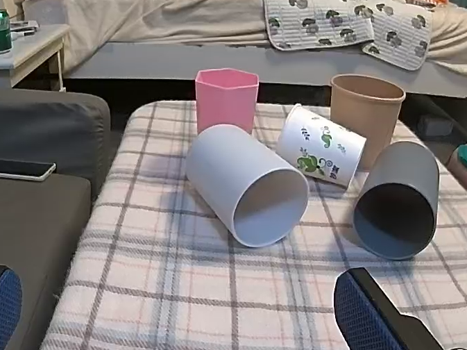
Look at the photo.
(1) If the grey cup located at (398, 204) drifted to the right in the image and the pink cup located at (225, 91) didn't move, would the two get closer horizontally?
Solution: no
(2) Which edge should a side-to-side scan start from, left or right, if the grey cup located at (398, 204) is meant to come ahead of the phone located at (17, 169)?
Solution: right
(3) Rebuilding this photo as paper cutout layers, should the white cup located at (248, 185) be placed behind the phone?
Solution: no
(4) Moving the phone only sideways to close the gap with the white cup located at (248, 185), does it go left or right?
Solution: right
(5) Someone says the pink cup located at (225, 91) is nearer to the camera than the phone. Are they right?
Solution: yes
